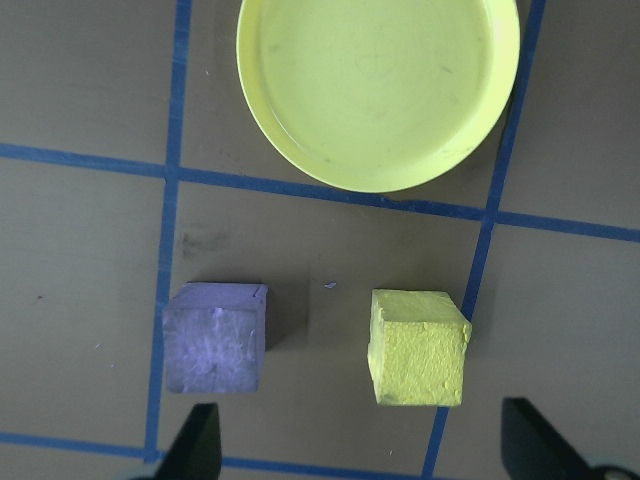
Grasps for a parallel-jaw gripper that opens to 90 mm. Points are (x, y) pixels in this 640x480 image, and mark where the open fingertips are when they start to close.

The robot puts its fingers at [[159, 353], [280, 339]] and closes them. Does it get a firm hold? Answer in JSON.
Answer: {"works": true}

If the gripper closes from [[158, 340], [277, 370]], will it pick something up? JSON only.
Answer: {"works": true}

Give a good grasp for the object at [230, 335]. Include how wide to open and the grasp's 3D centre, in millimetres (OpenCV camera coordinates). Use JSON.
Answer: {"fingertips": [[161, 324], [279, 310]], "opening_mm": 85, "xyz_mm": [-74, 56, 331]}

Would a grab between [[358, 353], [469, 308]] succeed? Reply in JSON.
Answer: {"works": true}

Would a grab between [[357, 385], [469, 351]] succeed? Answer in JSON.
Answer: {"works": true}

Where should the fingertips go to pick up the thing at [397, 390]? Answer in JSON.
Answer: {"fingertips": [[354, 354], [473, 334]]}

